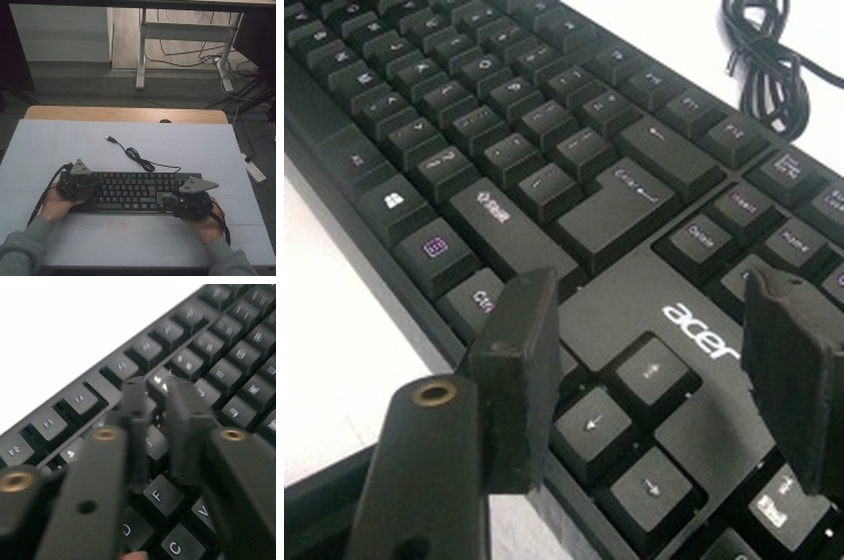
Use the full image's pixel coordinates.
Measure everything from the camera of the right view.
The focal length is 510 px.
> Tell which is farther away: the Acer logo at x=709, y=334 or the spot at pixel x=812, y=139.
spot at pixel x=812, y=139
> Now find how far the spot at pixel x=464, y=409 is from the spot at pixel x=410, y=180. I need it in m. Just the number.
0.118
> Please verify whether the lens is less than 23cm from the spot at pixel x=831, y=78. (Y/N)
Y
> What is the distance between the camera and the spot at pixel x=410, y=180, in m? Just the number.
0.168
